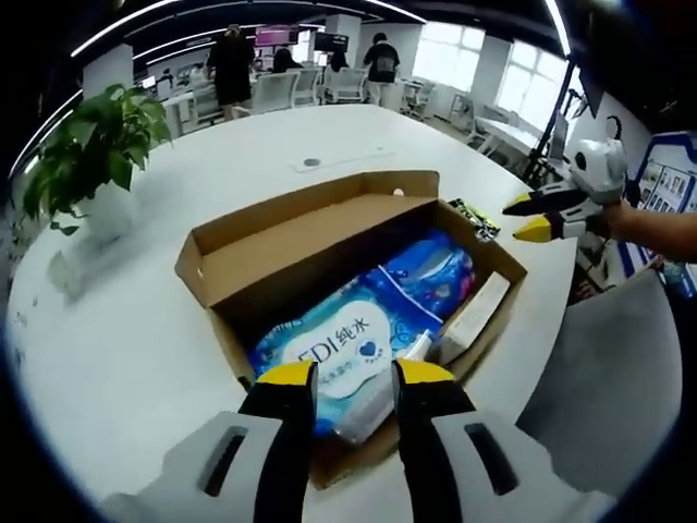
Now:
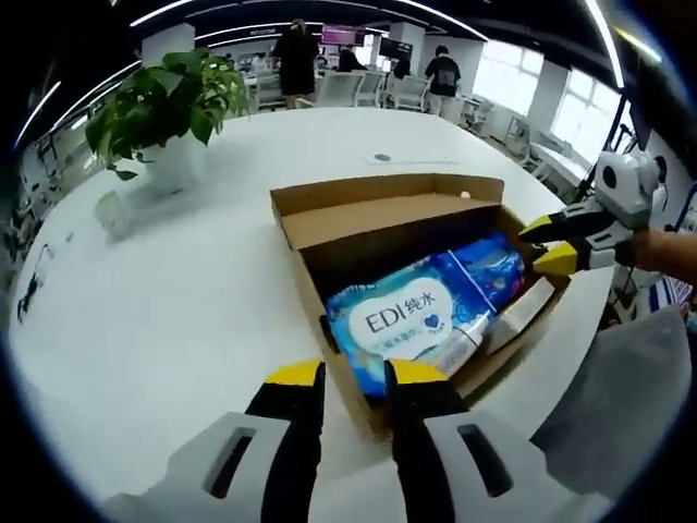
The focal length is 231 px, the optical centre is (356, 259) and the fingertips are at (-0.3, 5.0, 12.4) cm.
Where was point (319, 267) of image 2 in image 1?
[241, 313]
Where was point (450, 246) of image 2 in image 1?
[383, 258]
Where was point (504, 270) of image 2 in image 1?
[447, 275]
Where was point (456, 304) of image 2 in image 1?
[395, 323]
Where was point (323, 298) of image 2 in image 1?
[248, 346]
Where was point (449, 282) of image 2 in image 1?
[383, 301]
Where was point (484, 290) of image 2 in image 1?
[424, 303]
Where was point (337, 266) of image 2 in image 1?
[260, 306]
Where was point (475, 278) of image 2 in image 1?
[411, 293]
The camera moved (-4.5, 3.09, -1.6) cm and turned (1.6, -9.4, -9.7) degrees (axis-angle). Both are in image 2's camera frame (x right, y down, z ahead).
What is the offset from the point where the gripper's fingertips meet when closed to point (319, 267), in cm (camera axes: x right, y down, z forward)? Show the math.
Same point in image 1: (241, 313)
Lens distortion: too large to triangulate
Depth by eye ≈ 20.3 cm
Right of the camera = (x - centre x) * depth / focal length = (319 - 356) * 20.3 / 231 = -3.3 cm
Down from the camera = (y - centre y) * depth / focal length = (267 - 259) * 20.3 / 231 = 0.7 cm
Offset = (right, down, depth) - fingertips = (-3.3, 0.7, 20.3) - (-0.3, 5.0, 12.4) = (-3.0, -4.3, 7.9) cm
If I closed now, would that point be between the fingertips? no
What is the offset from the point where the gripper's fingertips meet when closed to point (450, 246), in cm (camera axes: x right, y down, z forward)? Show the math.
Same point in image 1: (383, 258)
Lens distortion: too large to triangulate
Depth by eye ≈ 28.0 cm
Right of the camera ≈ 12.1 cm
Down from the camera ≈ -1.7 cm
Offset = (right, down, depth) - fingertips = (12.1, -1.7, 28.0) - (-0.3, 5.0, 12.4) = (12.4, -6.7, 15.6) cm
If I closed now, would that point be between the fingertips? no
